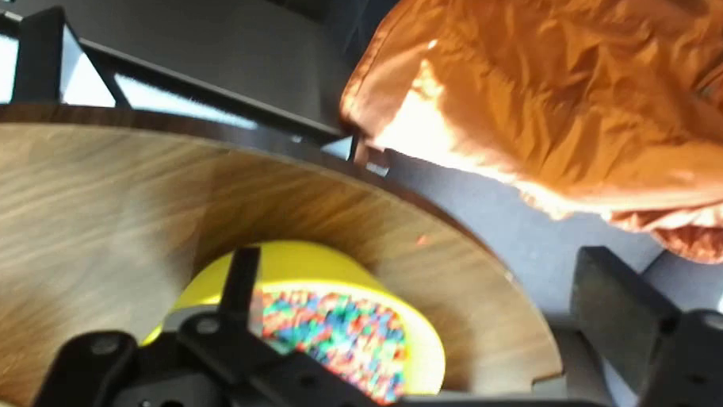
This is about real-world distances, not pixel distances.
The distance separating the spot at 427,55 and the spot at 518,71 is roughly 4.4 in.
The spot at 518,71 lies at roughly 28.4 in from the camera.
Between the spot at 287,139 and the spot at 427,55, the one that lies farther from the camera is the spot at 427,55.
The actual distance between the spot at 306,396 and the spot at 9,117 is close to 9.6 in.
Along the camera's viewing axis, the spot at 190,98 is 29.0 in out.
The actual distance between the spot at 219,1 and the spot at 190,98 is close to 17.3 in.
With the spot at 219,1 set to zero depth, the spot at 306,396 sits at -39.5 in.
